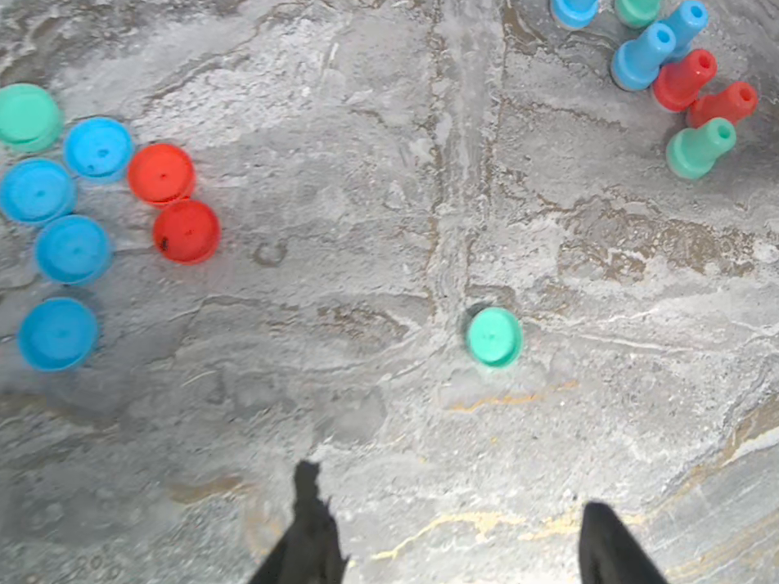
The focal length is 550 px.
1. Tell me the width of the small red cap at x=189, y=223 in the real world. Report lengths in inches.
It's about 1.1 in across.
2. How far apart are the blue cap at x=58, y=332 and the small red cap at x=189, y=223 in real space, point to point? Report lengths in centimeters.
Best guess: 6.1 cm.
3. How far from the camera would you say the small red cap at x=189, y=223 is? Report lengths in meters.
Roughly 0.233 m.
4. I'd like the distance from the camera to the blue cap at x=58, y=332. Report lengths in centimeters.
Close to 21.4 cm.
